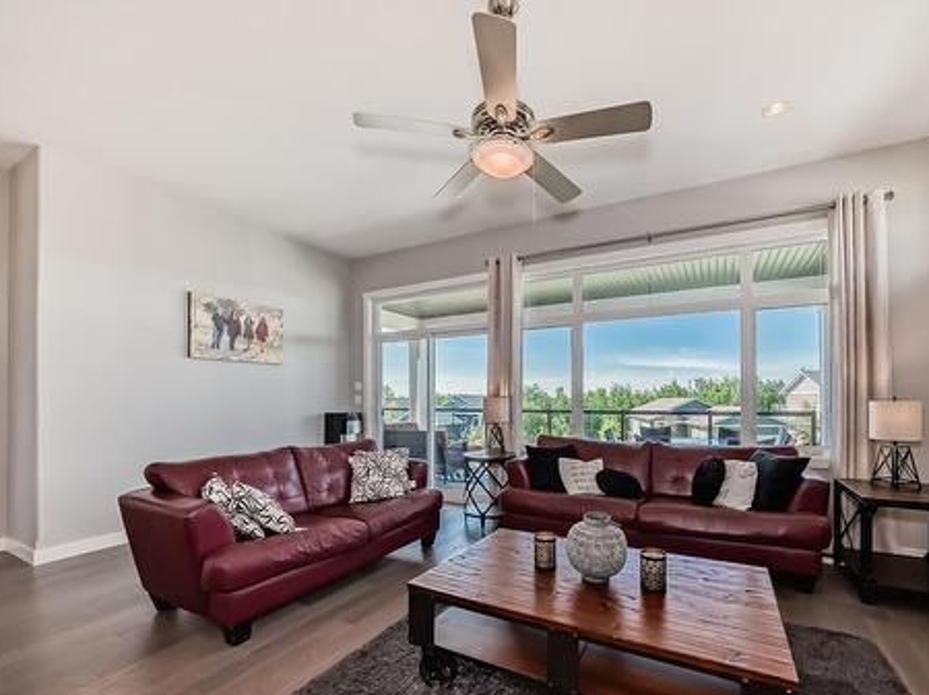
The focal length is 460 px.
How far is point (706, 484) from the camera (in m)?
3.328
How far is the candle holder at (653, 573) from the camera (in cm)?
195.6
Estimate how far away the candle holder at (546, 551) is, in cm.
219.7
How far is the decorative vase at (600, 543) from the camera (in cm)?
197.8
